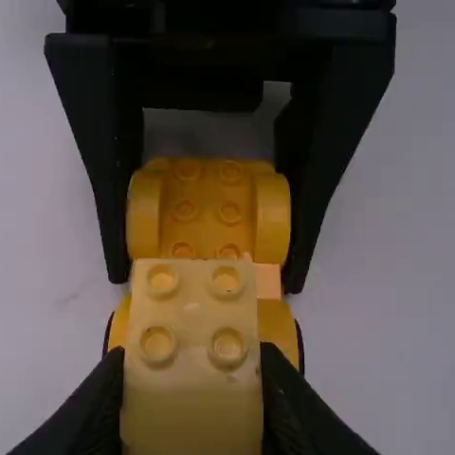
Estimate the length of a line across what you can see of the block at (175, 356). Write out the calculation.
True span ≈ 3.0 cm
Endpoints: (125, 356), (259, 356)
Span in pixels = 259 - 125 = 134 px
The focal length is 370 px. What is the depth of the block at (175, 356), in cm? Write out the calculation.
Distance from the camera = focal length × true span / span in pixels = 370 × 3.0 / 134 = 8.3 cm
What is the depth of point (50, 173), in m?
0.168
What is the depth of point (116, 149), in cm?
11.2
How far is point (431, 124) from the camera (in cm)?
17.4
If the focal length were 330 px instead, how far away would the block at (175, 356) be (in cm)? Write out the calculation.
Distance from the camera = focal length × true span / span in pixels = 330 × 3.0 / 134 = 7.4 cm
